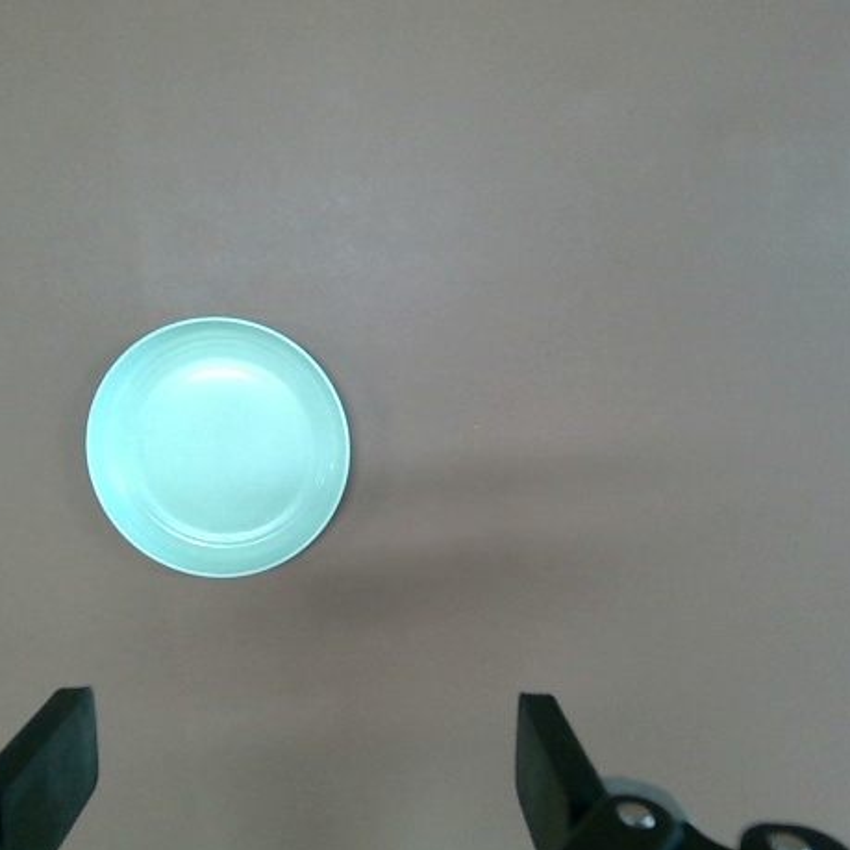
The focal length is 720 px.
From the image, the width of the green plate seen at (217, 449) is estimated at 8 inches.
